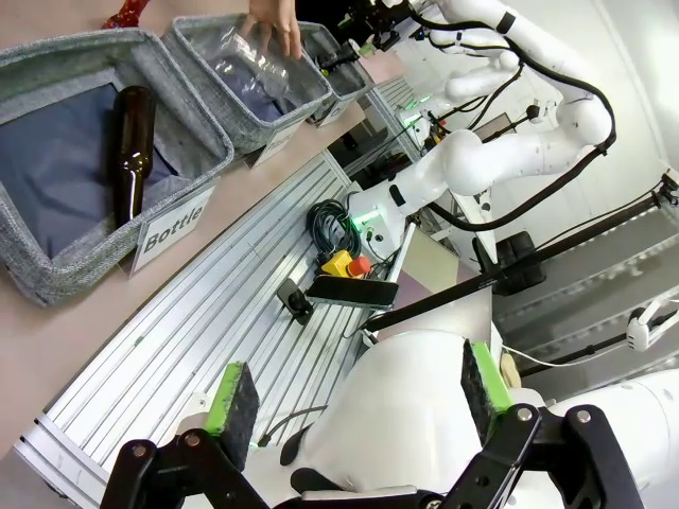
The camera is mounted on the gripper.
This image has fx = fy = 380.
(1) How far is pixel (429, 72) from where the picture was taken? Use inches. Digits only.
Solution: 118.3
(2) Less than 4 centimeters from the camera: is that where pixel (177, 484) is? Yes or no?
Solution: No.
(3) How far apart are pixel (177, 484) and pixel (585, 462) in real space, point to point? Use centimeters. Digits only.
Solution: 10.9
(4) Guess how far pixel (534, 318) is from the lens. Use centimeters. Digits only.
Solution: 313.7
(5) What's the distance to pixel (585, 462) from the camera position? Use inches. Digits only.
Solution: 2.9
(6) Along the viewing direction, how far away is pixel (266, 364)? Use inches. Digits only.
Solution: 25.0
